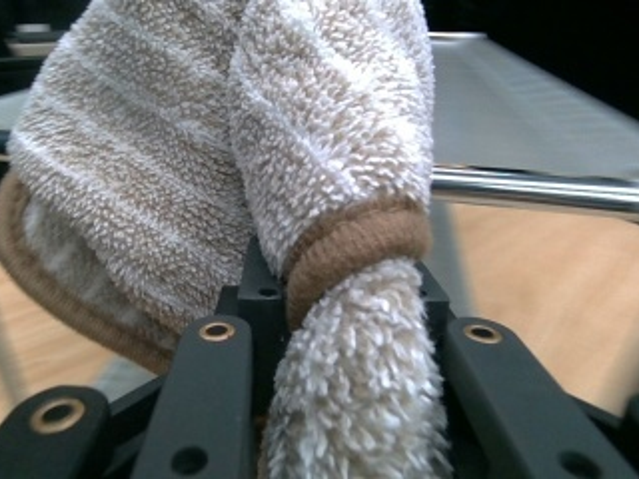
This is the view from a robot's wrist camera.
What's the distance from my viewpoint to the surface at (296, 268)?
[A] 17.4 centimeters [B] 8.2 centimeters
[B]

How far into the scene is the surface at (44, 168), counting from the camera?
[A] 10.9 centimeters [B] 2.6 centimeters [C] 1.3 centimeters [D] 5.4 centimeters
[A]

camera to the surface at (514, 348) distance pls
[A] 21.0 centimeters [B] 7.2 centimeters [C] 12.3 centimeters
[B]

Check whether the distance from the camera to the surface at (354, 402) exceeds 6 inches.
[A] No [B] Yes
[A]

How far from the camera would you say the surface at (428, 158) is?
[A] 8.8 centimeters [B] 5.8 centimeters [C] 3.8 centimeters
[A]

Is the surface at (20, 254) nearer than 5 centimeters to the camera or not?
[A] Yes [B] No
[B]

